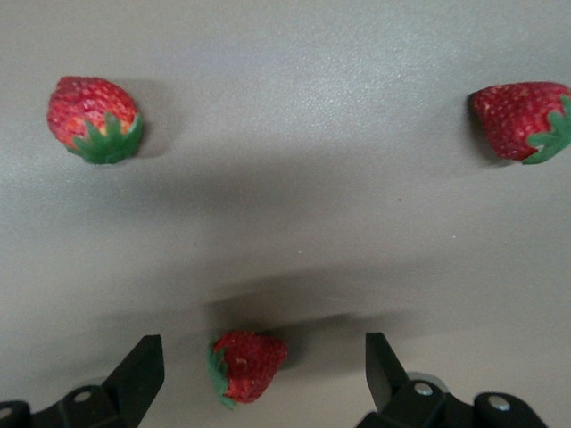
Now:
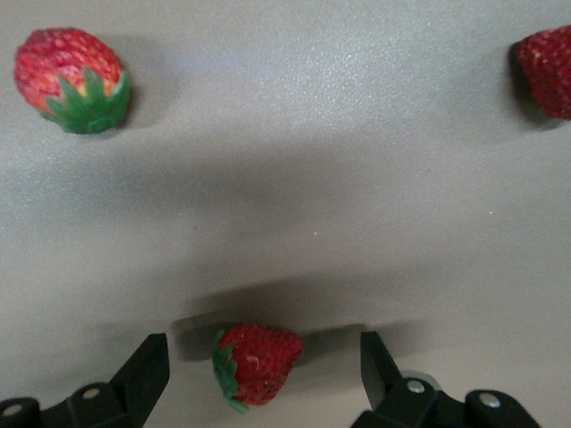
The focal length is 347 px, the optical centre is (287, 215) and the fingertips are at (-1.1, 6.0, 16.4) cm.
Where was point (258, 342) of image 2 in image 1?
[247, 347]
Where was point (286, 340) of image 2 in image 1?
[272, 345]
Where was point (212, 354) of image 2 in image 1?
[207, 355]
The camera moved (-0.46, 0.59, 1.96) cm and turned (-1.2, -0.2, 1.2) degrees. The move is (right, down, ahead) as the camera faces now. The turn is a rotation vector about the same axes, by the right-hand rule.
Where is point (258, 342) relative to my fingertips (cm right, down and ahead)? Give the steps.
In image 1: (247, 347)
Lens distortion: small
Without the rotation = (247, 347) rotated by (1.2, 0.2, -1.2) degrees = (251, 339)
Parallax in x = 251 - 258 = -7 px, too small to triangulate
Estimated depth ≈ 13.9 cm
Right of the camera = (x - centre x) · depth / focal length = (258 - 287) · 13.9 / 347 = -1.2 cm
Down from the camera = (y - centre y) · depth / focal length = (342 - 215) · 13.9 / 347 = 5.1 cm
Offset = (right, down, depth) - fingertips = (-1.2, 5.1, 13.9) - (-1.1, 6.0, 16.4) = (-0.1, -0.9, -2.5) cm
Would closing now pinch that exact spot? maybe
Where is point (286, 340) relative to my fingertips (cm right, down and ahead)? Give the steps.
In image 1: (272, 345)
Lens distortion: small
Without the rotation = (272, 345) rotated by (1.2, 0.2, -1.2) degrees = (276, 337)
Parallax in x = 276 - 286 = -10 px
Pixels from centre = 276 - 287 = -11 px
Depth = (focal length · move right - pixels from centre · move ahead) / parallax = (347 · (-0.46) - (-11) · 1.96) / (-10) = (-159.62 - (-21.56)) / (-10) = -138.06 / (-10) = 13.8 cm
Right of the camera = (x - centre x) · depth / focal length = (286 - 287) · 13.8 / 347 = 0.0 cm
Down from the camera = (y - centre y) · depth / focal length = (340 - 215) · 13.8 / 347 = 5.0 cm
Offset = (right, down, depth) - fingertips = (0.0, 5.0, 13.8) - (-1.1, 6.0, 16.4) = (1.1, -1.0, -2.6) cm
Would closing now pinch that exact spot? maybe
